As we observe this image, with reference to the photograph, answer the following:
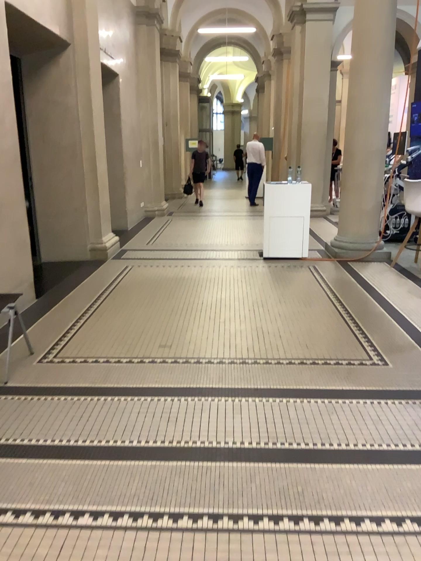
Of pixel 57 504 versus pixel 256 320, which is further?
pixel 256 320

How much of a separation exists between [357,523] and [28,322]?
3.19 metres

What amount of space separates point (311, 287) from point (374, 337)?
1380mm

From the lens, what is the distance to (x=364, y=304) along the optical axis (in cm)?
444

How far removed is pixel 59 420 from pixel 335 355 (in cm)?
191

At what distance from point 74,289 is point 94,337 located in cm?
139

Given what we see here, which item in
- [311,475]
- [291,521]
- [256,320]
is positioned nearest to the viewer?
[291,521]

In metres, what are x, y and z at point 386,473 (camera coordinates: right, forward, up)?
(0.80, 2.13, -0.90)

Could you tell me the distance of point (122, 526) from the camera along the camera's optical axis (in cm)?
184

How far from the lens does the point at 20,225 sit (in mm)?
4223

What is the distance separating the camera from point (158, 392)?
2.87m

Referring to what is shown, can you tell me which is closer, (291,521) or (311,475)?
(291,521)

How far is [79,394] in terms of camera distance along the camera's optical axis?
2848 mm

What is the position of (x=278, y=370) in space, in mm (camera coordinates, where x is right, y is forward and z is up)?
(461, 3141, -643)

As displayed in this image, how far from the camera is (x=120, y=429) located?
249 cm

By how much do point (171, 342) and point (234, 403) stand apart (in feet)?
3.37

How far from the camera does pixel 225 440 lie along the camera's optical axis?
239cm

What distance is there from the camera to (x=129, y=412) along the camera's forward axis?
2656 millimetres

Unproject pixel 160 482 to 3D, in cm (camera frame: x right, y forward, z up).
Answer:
(-22, 209, -92)

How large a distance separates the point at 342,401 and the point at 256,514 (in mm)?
1081

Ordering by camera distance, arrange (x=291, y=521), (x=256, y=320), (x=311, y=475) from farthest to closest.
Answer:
(x=256, y=320), (x=311, y=475), (x=291, y=521)

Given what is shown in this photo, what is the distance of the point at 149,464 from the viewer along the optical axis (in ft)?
7.23
